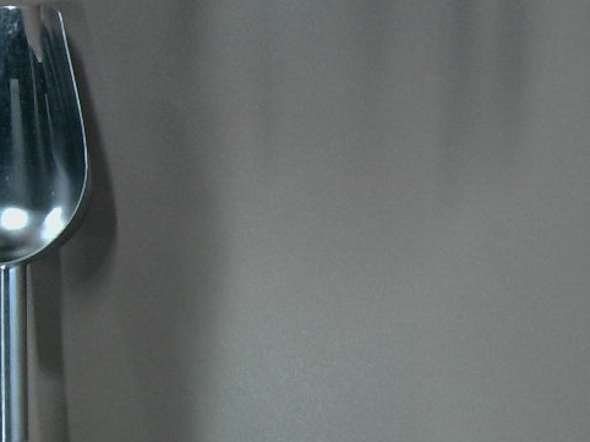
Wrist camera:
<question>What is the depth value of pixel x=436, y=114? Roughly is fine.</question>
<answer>32cm</answer>
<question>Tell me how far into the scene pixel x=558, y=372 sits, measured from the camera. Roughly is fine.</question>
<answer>33cm</answer>
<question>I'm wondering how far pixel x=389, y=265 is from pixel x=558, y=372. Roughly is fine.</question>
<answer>12cm</answer>
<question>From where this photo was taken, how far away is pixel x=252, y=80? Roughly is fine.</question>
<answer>32cm</answer>
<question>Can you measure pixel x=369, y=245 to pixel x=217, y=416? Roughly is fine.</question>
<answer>14cm</answer>
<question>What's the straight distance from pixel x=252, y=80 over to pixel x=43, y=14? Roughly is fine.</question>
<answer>12cm</answer>
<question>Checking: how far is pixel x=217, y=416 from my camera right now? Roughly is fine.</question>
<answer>34cm</answer>
